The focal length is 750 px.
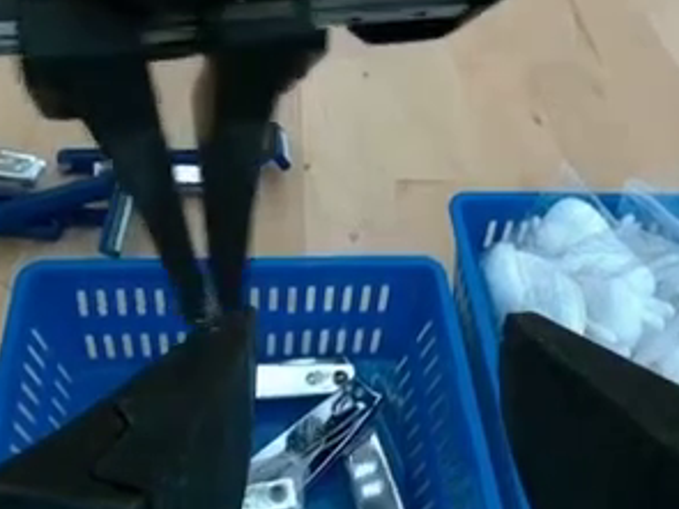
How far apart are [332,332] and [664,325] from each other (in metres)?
0.117

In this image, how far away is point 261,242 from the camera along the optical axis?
13.57 inches

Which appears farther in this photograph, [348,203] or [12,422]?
[348,203]

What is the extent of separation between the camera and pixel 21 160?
34.9 centimetres

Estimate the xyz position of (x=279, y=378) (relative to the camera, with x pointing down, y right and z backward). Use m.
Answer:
(0.047, -0.023, -0.287)

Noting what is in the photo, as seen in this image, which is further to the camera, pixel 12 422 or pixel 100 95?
pixel 12 422

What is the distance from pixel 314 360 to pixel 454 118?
0.592 feet

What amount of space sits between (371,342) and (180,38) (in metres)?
0.157

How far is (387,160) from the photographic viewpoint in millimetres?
387

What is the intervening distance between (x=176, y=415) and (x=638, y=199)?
0.881 feet

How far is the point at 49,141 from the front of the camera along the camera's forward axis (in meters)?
0.369

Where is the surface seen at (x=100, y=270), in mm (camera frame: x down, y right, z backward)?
(6, -85, -259)

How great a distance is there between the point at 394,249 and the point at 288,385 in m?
0.094

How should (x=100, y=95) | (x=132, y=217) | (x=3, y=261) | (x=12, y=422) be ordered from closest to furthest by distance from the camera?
(x=100, y=95) < (x=12, y=422) < (x=3, y=261) < (x=132, y=217)

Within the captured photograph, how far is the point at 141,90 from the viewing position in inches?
6.71

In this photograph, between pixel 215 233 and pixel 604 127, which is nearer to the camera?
pixel 215 233

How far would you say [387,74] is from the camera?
1.411 feet

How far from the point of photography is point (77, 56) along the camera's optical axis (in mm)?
162

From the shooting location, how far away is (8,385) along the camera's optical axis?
0.229 m

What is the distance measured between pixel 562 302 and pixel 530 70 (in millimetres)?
232

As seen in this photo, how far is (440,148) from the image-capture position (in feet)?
1.301

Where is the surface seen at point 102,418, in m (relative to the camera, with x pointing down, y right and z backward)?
(0.015, -0.022, -0.070)

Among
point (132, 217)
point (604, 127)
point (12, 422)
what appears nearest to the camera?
point (12, 422)
